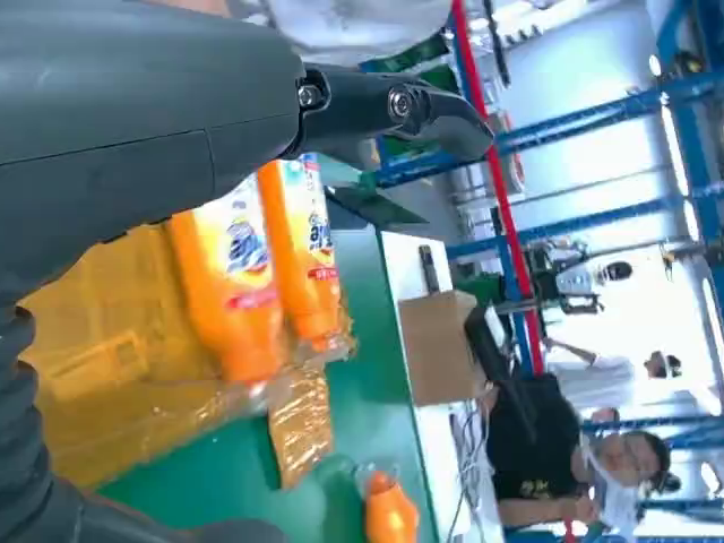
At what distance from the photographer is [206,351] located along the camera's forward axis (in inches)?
16.47

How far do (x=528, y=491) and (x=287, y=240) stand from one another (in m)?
1.460

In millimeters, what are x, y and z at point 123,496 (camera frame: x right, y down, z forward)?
(-162, 153, 328)

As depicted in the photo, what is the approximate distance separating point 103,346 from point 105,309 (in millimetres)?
26

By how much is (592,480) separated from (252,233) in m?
1.488

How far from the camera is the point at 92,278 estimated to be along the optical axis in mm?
332

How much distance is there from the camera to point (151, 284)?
1.242 ft

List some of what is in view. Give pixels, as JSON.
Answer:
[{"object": "yellow sheet", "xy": [115, 373]}]

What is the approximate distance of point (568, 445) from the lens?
1.545 m

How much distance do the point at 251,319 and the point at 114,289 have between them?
116 mm

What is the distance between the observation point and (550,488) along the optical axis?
1551mm

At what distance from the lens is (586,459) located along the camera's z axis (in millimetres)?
1496

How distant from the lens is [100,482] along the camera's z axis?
1.021ft

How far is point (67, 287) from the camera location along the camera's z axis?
31.3cm

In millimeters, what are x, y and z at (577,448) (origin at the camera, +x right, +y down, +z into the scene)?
(686, 564, 1526)
